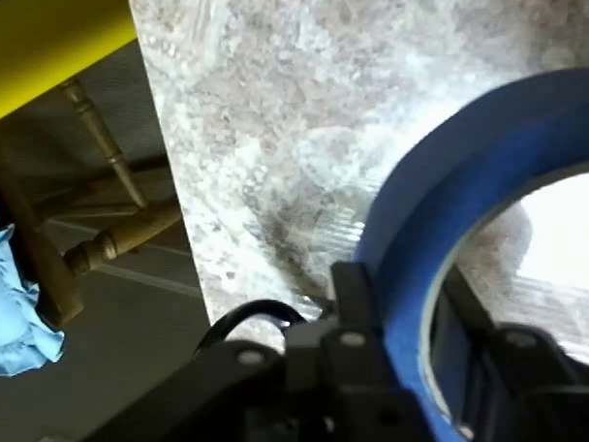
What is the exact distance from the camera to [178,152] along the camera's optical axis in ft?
1.036

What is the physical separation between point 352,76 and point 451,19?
0.136ft

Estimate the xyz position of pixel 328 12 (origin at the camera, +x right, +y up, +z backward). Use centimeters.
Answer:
(1.2, 7.2, -24.6)

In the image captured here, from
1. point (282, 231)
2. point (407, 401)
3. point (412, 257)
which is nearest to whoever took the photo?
point (407, 401)

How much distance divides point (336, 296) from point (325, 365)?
3.1cm

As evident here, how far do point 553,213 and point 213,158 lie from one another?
13.9cm

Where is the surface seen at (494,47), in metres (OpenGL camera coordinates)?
(0.063, 0.055, -0.228)

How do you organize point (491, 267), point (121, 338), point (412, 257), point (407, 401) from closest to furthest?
1. point (407, 401)
2. point (412, 257)
3. point (491, 267)
4. point (121, 338)

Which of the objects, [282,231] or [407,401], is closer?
[407,401]

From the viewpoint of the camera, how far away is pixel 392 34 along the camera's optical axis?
24.0 cm

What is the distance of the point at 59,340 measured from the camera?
2.416ft

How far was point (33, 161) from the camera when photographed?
1.279 m

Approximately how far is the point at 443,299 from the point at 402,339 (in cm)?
1.5

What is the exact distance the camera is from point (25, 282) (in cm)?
69.8

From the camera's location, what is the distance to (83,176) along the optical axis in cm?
123.0

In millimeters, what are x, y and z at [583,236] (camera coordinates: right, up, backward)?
(99, -5, -249)

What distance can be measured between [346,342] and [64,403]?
3.202 ft

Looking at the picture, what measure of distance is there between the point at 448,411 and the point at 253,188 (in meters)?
0.162

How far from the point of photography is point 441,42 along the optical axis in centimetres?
23.5

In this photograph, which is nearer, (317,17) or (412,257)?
(412,257)

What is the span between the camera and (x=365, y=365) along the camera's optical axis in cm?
12.0

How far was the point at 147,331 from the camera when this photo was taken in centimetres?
108.0

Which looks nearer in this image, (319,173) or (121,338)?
(319,173)
